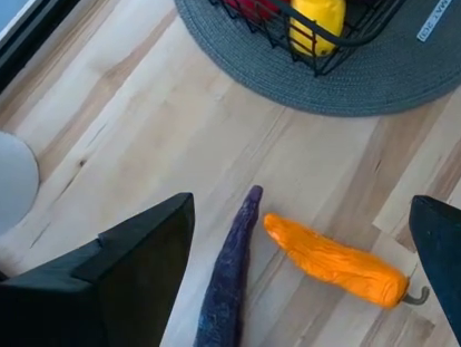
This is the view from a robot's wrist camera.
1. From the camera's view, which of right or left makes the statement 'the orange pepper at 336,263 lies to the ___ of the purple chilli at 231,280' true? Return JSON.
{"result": "right"}
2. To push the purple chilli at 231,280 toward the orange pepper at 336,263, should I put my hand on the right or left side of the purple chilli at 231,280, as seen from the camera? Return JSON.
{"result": "left"}
